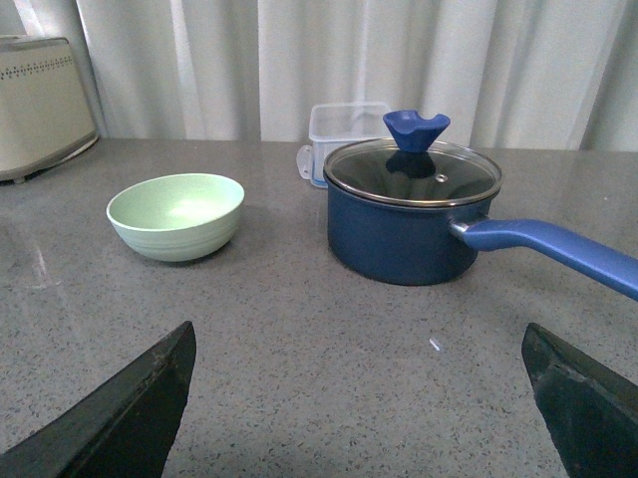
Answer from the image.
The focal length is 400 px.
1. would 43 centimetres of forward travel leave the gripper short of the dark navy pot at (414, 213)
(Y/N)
N
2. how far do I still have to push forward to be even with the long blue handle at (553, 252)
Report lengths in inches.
5.5 inches
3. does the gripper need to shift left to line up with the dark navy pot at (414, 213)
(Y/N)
N
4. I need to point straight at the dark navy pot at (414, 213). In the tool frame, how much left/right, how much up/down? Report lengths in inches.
right 2.6 inches, down 2.6 inches
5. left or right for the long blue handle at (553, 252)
right
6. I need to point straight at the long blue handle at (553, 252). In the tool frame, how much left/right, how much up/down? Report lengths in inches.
right 5.5 inches, down 2.4 inches
